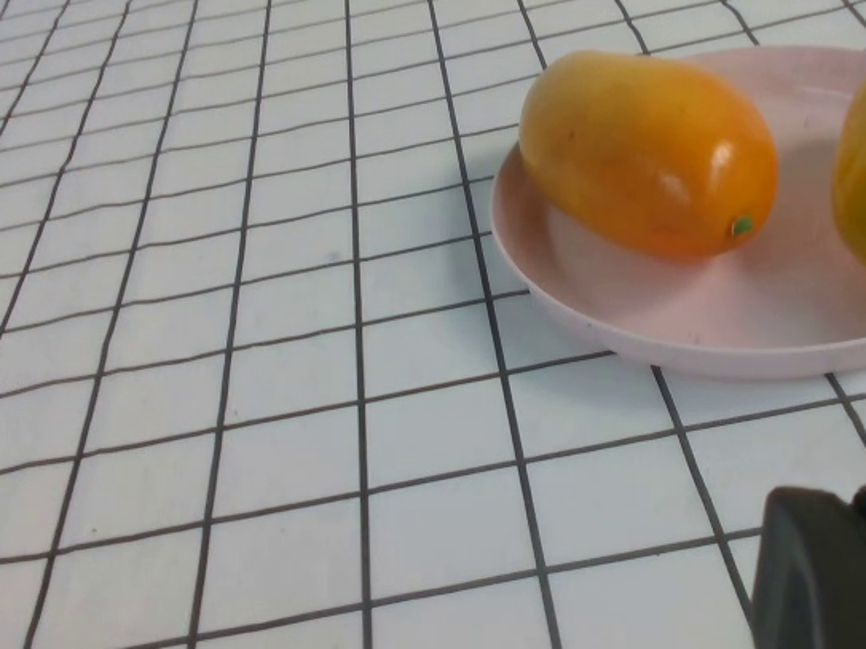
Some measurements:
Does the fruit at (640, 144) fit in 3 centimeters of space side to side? No.
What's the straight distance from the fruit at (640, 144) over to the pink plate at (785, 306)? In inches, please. The straight-line distance between the fruit at (640, 144) and the pink plate at (785, 306) is 2.7 inches.
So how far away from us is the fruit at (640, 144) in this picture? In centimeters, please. In this image, the depth of the fruit at (640, 144) is roughly 29.8 centimeters.
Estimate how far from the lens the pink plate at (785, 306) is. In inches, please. The estimated depth of the pink plate at (785, 306) from the camera is 12.0 inches.
